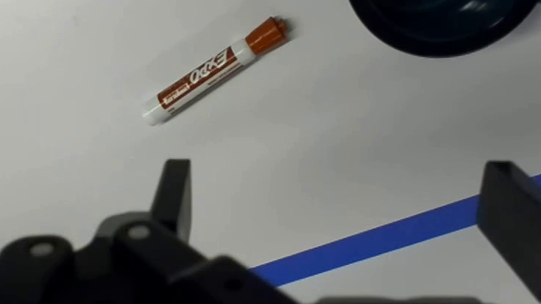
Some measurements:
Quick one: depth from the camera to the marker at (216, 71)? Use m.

~0.374 metres

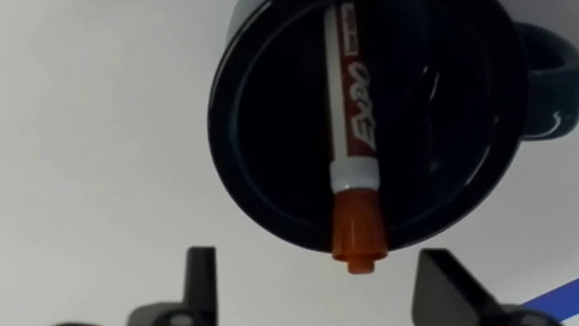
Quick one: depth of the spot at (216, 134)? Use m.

~0.211 metres

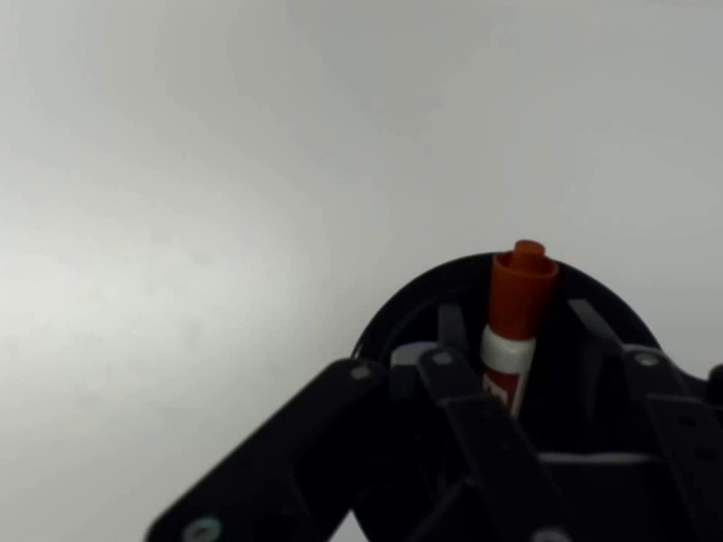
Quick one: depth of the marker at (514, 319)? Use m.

~0.153 metres

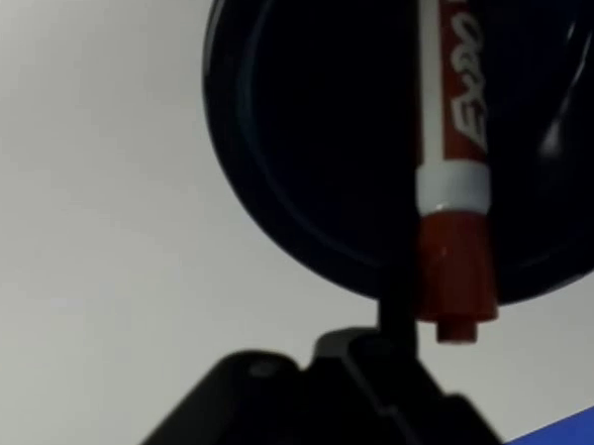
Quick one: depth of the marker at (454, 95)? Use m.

~0.169 metres

